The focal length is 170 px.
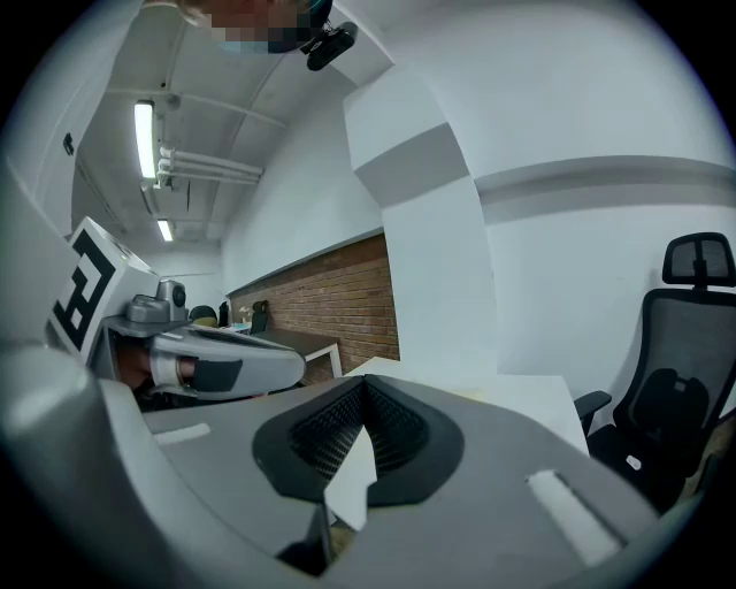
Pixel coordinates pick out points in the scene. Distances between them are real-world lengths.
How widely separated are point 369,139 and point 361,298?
86.7cm

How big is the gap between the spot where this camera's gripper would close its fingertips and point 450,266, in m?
0.575

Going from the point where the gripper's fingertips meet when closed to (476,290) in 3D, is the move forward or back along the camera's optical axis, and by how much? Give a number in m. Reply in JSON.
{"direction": "forward", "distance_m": 0.419}

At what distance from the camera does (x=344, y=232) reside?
985mm

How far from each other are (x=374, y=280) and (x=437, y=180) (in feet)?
2.112

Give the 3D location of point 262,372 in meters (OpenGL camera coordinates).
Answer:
(-0.070, -0.055, -0.099)

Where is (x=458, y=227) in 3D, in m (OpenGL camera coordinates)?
(0.316, 0.218, -0.543)

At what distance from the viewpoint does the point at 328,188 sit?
3.452 ft

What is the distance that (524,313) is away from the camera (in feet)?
1.809

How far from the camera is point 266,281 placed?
216.0 centimetres

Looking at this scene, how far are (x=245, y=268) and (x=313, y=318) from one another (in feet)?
5.784

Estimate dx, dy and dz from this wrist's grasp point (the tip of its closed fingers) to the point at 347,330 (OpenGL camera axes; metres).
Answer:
(-0.136, -0.246, -1.130)

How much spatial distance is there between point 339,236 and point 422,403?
40.50 inches

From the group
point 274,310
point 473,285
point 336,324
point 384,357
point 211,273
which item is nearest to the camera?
point 473,285

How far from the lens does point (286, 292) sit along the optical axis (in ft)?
5.870

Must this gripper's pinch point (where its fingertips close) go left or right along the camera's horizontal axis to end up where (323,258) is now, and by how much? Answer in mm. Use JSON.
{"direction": "left", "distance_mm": 338}

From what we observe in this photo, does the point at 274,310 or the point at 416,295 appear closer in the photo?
the point at 416,295

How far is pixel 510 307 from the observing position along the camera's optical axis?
23.23 inches

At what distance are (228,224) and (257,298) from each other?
8.228 feet

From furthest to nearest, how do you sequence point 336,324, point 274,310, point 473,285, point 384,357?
point 274,310 → point 336,324 → point 384,357 → point 473,285

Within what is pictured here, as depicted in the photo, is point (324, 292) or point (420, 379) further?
point (324, 292)

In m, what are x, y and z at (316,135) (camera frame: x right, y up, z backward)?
(-0.419, 1.281, -1.119)

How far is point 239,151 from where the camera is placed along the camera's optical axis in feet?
5.697

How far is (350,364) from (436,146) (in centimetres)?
136.7

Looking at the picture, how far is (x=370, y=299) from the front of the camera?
1.080 meters

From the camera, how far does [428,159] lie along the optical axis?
511 millimetres

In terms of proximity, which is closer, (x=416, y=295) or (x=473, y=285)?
(x=473, y=285)
